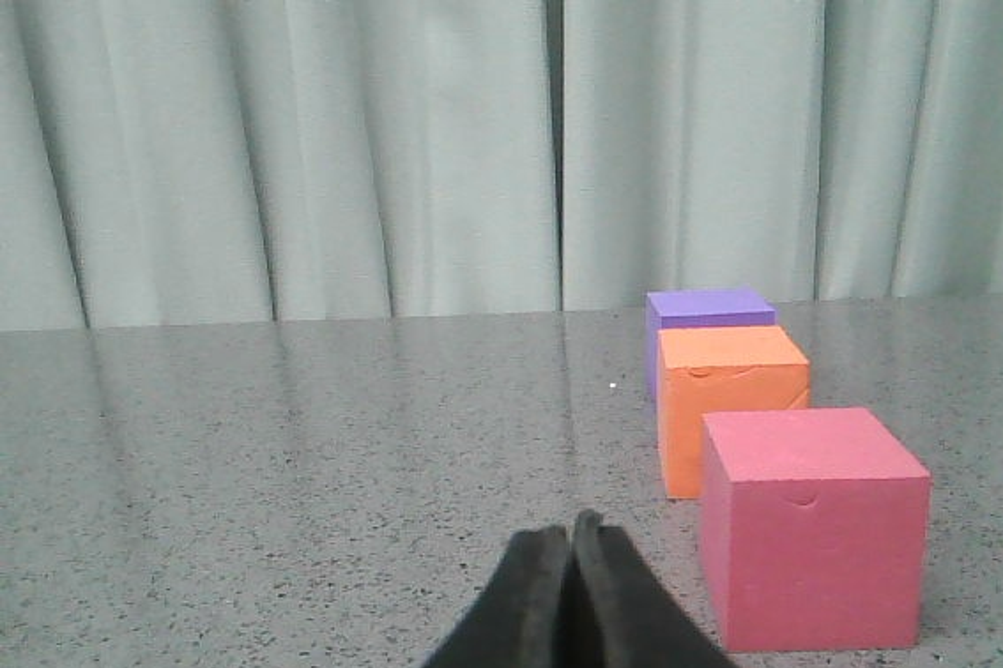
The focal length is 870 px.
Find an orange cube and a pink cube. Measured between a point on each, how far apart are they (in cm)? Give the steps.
Orange cube: at (713, 370), depth ≈ 36.2 cm
Pink cube: at (816, 495), depth ≈ 25.8 cm
Offset in the image plane ≈ 4.1 cm
Depth offset = 36.2 - 25.8 = 10.4 cm
Straight-line distance = sqrt(offset in the image plane^2 + depth offset^2) = sqrt(4.1^2 + 10.4^2) = 11.2 cm
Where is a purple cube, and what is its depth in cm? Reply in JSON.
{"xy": [717, 308], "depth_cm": 47.0}
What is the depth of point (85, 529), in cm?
37.9
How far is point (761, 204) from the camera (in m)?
0.703
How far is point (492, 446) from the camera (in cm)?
45.2
